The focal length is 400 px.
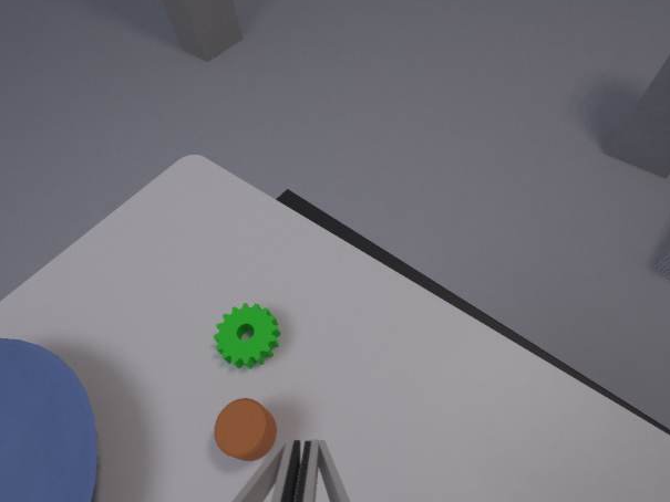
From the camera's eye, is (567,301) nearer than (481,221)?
Yes

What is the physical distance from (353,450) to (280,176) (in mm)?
1314

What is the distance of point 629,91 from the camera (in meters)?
1.559

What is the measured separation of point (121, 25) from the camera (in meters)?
2.118

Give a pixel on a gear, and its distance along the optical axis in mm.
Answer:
[239, 327], 245 mm

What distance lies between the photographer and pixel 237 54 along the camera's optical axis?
6.213 feet

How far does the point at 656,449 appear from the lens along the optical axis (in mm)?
203

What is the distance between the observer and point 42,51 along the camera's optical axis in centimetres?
203.9

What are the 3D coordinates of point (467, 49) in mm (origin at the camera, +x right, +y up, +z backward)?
(590, 897, -1783)

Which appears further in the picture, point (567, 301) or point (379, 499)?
point (567, 301)

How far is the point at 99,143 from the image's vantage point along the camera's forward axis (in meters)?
1.627

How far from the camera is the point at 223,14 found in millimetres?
1812

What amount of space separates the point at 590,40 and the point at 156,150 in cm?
189.9

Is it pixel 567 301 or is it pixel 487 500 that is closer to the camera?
pixel 487 500

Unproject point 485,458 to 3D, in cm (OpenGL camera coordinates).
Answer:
(7.8, -10.7, -20.6)

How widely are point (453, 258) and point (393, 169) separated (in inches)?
16.02

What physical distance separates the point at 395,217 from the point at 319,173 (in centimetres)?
33.5

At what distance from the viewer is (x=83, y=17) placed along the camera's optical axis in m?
2.199

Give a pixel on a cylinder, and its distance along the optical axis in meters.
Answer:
[245, 430], 0.200 meters
